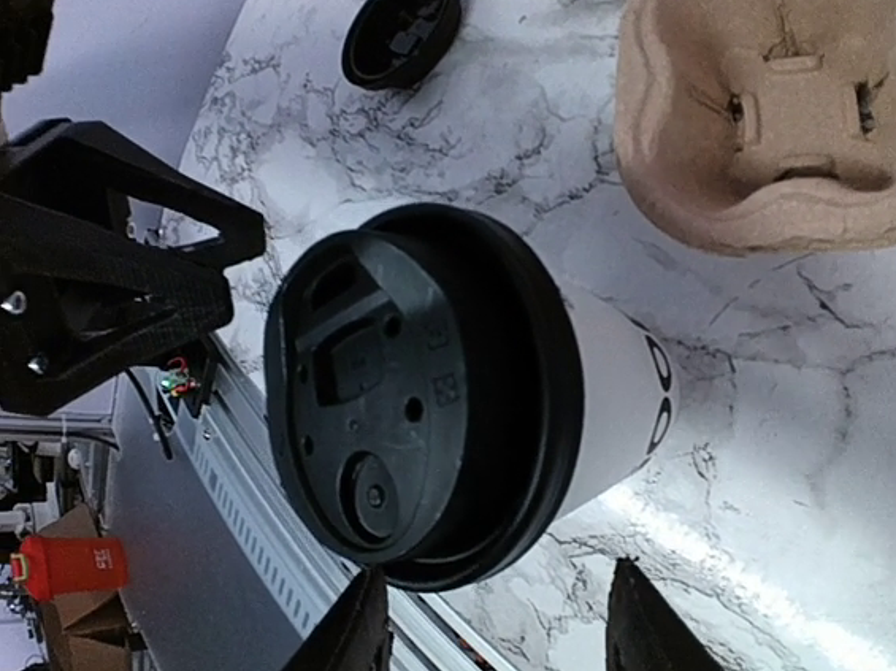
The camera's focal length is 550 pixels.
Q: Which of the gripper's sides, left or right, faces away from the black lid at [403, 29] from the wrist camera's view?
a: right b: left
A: a
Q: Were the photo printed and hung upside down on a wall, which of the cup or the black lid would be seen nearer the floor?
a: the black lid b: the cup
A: a
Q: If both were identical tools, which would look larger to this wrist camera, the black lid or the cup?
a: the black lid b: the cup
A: b
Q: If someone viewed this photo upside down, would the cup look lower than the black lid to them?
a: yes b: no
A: b
